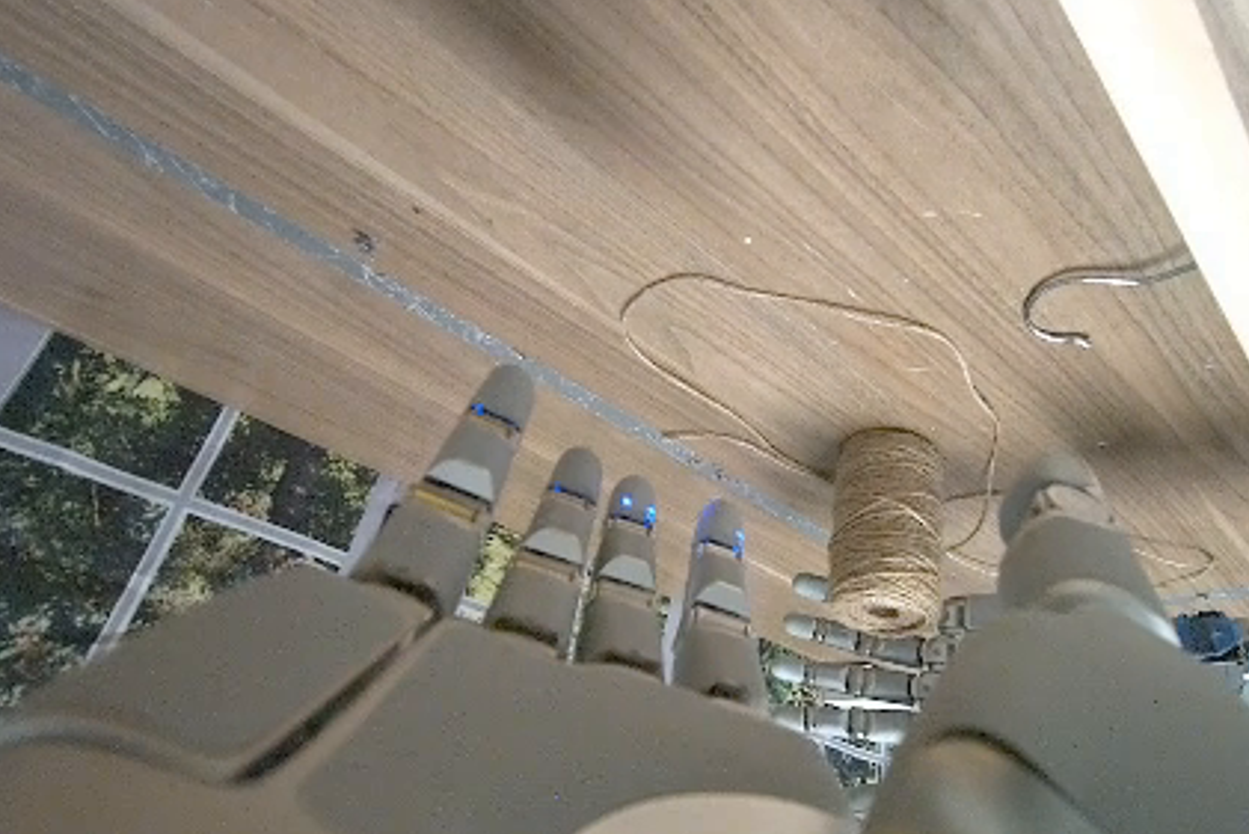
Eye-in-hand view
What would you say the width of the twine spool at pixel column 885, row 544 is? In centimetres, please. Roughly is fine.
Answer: Close to 6 centimetres.
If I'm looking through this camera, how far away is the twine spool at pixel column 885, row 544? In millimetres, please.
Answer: That's 378 millimetres.
